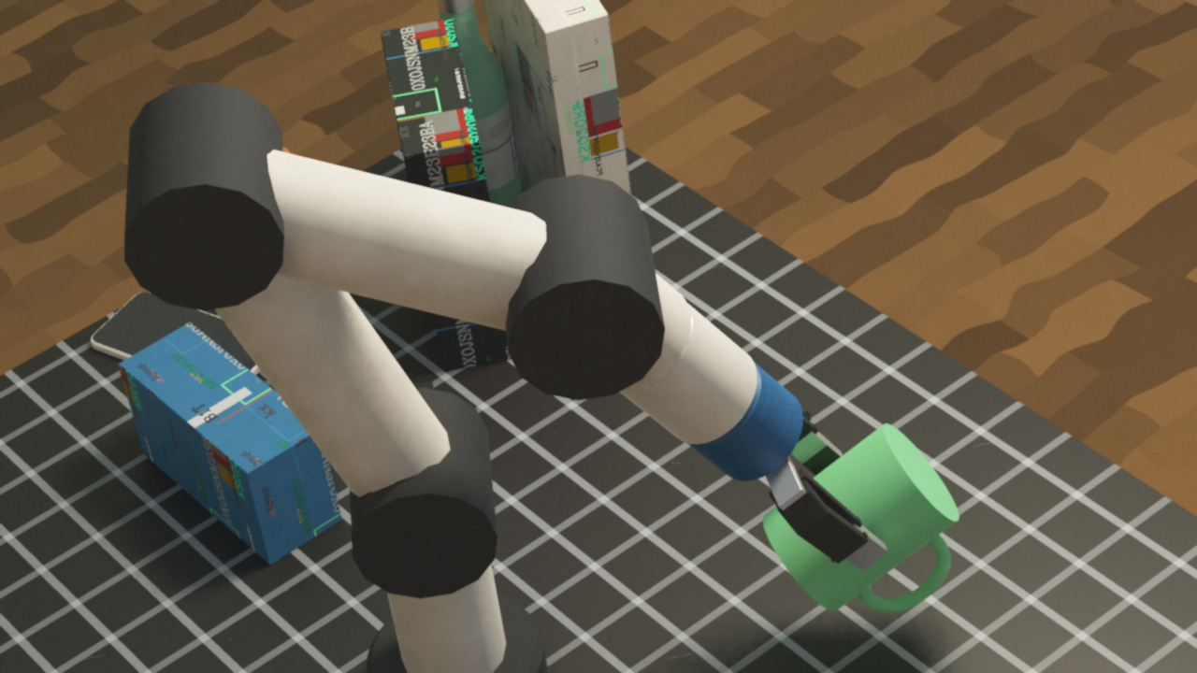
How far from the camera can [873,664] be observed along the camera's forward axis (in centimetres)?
209.0

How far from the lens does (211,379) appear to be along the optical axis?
7.398 feet

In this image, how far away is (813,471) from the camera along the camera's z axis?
2.068 m

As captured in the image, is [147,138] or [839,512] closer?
[147,138]

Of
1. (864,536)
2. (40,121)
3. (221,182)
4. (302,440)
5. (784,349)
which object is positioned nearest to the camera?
(221,182)

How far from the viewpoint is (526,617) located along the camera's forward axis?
211.4 centimetres

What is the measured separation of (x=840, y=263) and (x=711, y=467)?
1.458 metres

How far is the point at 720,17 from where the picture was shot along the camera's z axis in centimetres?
412.7

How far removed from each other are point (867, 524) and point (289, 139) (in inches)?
84.26

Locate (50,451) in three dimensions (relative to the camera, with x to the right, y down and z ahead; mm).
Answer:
(-443, 93, 2361)

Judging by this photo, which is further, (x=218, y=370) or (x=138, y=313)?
(x=138, y=313)

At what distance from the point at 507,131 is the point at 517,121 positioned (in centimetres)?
1.4

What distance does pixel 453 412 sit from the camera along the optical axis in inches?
78.43

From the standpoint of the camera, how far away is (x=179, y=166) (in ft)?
5.767

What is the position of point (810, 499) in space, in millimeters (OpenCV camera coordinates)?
(140, 108, 1930)

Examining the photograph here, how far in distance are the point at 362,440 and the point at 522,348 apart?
0.528 feet

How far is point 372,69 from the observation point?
162.30 inches
